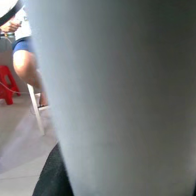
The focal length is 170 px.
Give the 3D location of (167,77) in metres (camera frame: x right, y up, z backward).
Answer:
(0.019, 0.006, -0.043)

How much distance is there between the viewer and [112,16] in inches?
1.57

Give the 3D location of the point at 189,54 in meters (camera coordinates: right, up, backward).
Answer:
(0.024, 0.011, -0.041)

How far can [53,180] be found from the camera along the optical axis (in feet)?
0.203

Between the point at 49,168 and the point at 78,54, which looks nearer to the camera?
the point at 78,54

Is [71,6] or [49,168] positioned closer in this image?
[71,6]

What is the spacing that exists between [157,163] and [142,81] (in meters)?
0.030

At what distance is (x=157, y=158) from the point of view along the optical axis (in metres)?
0.054

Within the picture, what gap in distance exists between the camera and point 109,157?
56 millimetres

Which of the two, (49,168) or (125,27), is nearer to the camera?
(125,27)

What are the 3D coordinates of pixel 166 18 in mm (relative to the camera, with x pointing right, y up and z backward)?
(17, 19, -39)

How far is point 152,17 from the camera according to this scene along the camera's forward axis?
0.127 feet

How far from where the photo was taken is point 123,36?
0.041 metres

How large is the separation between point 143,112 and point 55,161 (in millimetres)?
42

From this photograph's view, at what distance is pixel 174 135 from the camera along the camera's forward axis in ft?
0.165

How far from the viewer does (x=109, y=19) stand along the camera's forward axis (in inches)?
1.59

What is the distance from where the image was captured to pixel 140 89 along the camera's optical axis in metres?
0.045

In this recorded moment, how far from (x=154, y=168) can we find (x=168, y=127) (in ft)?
0.055

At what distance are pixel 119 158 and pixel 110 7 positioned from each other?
4.6 centimetres

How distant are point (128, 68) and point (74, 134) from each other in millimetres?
29
